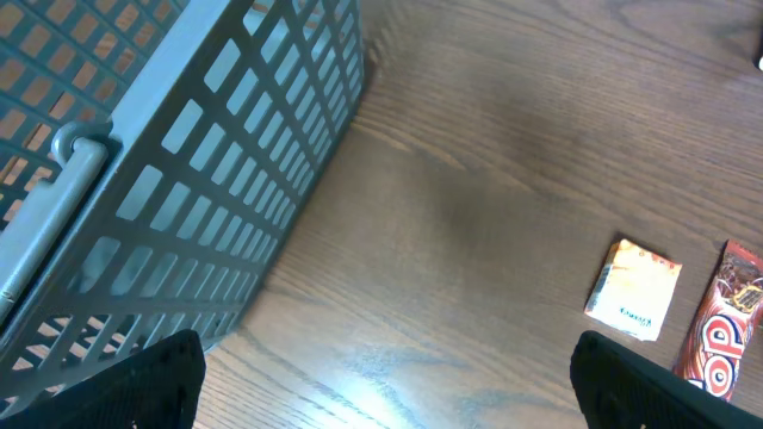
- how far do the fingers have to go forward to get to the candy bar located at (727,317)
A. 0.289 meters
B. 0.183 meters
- B.
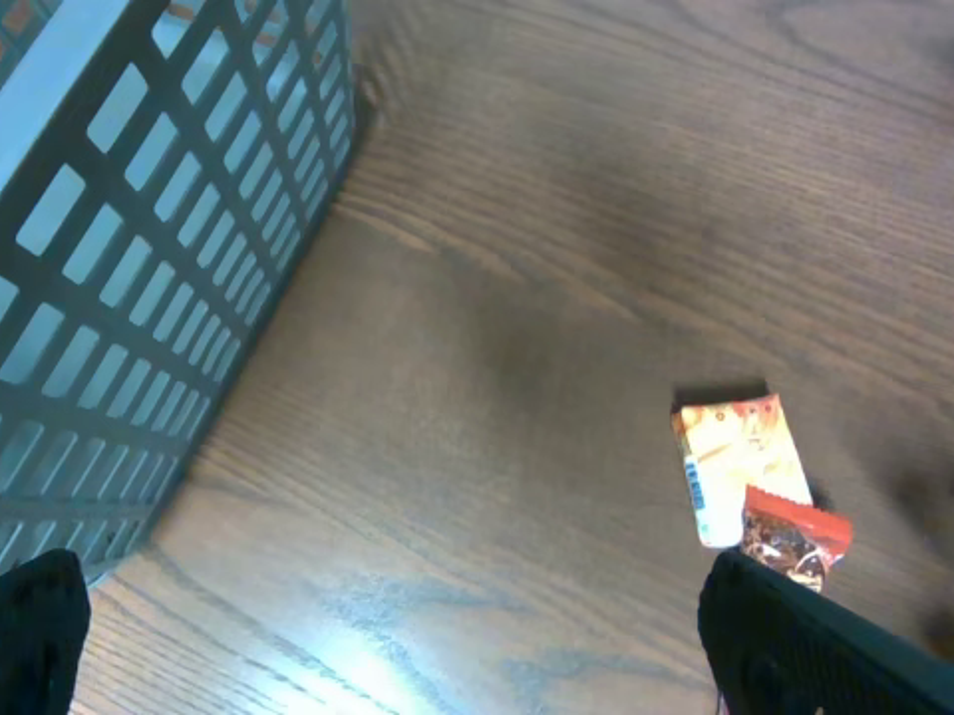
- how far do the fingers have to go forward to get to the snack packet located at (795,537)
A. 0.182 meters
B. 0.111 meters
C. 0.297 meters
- A.
